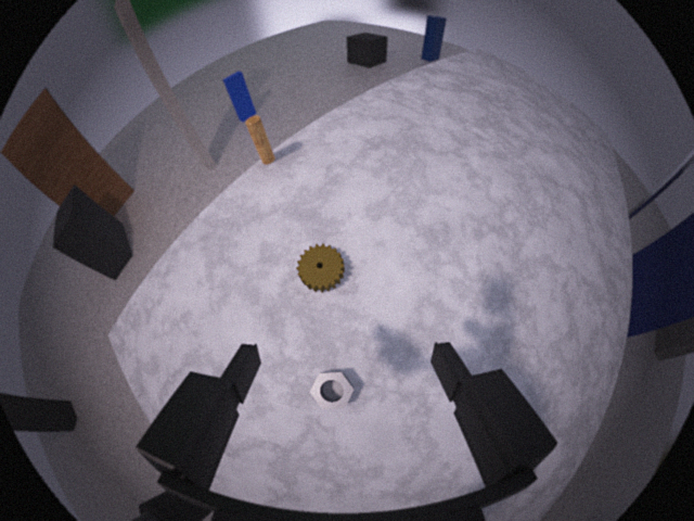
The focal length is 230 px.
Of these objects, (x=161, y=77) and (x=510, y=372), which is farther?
(x=161, y=77)

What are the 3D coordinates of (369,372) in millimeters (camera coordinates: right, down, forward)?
(24, 121, 231)

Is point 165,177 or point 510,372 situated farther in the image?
point 165,177

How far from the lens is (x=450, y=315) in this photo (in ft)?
0.821

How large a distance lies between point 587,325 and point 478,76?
76.3 centimetres

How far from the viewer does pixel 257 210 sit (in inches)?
12.44

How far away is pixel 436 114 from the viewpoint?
397 mm

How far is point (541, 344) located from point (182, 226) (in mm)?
1619

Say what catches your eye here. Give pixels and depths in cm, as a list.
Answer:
- gear (324,274): 25.6 cm
- cylinder (260,139): 30.0 cm
- nut (331,401): 20.9 cm

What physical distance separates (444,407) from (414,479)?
0.322 ft

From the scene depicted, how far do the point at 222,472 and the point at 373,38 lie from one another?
2877mm

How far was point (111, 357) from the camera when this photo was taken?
85.4 centimetres

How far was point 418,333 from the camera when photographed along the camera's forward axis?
0.245 meters

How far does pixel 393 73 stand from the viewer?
179.3cm

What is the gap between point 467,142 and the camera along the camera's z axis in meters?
0.362

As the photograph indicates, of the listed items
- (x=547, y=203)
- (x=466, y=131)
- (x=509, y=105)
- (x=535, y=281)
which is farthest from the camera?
(x=509, y=105)

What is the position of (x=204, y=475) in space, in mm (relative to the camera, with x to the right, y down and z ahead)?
(-48, 73, 44)

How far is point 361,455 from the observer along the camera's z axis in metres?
0.194
